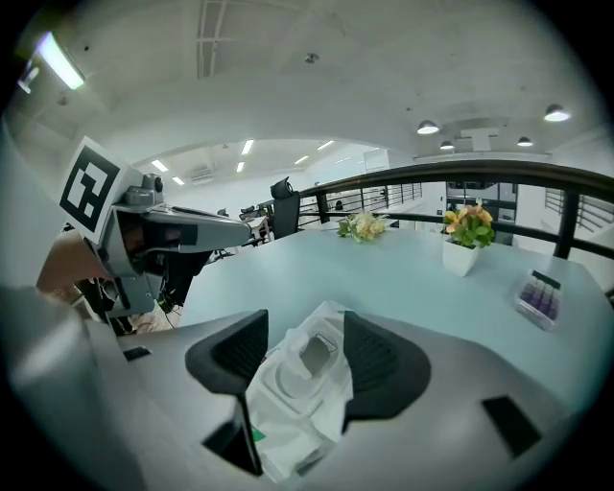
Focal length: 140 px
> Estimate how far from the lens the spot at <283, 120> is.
Somewhere near 222.0 cm.
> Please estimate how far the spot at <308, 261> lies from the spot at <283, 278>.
About 10.4 cm.
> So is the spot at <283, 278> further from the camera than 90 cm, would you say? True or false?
False.
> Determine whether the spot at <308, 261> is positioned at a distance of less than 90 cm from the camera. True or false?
True.
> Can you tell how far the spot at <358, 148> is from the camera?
It's about 465.0 cm away.
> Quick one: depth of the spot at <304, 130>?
It's roughly 254.1 cm from the lens.
